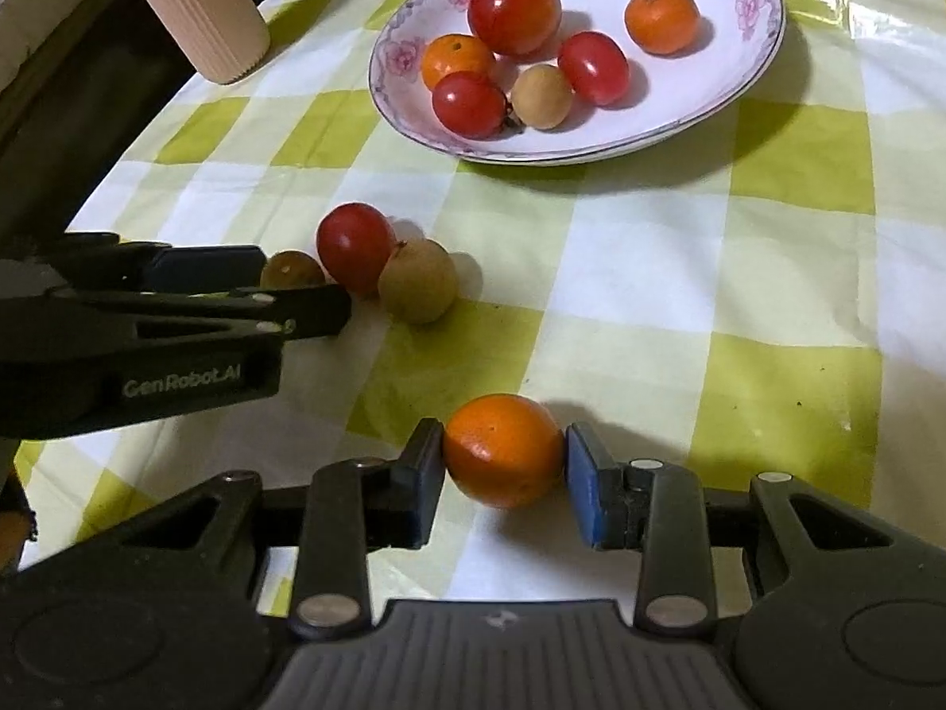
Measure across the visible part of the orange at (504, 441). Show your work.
Real size ~ 2.8 cm
Endpoints: (504, 393), (504, 509)
Size in pixels = 509 - 393 = 116 px
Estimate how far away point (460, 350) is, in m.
0.203
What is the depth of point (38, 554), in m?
0.197
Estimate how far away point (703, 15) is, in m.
0.244
